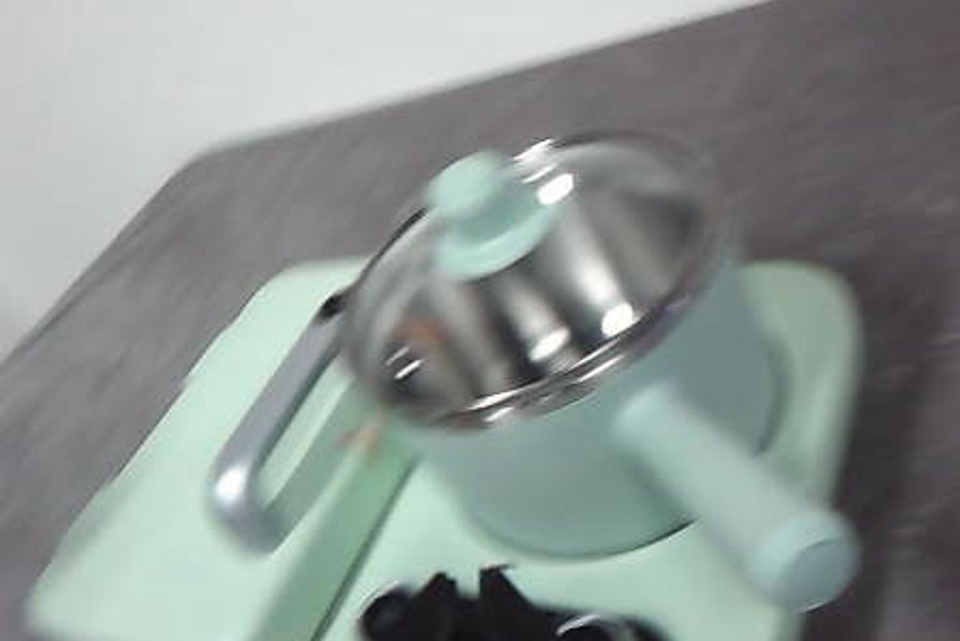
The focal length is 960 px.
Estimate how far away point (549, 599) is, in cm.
36.5
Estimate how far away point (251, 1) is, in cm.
92.1
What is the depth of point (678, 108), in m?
0.677
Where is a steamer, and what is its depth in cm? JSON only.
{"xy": [618, 425], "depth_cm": 32.1}
